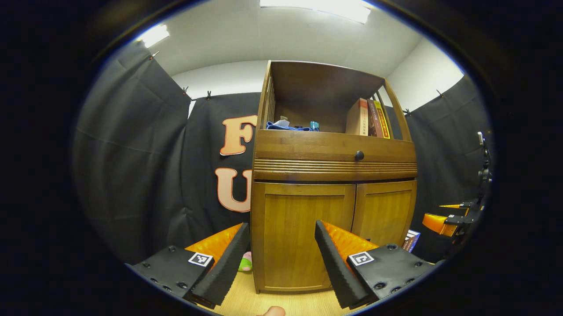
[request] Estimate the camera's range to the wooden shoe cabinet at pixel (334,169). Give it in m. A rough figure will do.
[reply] 0.34 m
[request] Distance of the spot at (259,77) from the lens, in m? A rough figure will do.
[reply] 1.39 m
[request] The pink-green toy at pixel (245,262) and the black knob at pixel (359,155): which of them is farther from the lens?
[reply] the pink-green toy
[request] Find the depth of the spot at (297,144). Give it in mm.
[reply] 358 mm
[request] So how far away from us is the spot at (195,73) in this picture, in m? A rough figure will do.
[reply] 1.54 m
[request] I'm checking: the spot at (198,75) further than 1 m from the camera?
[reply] yes
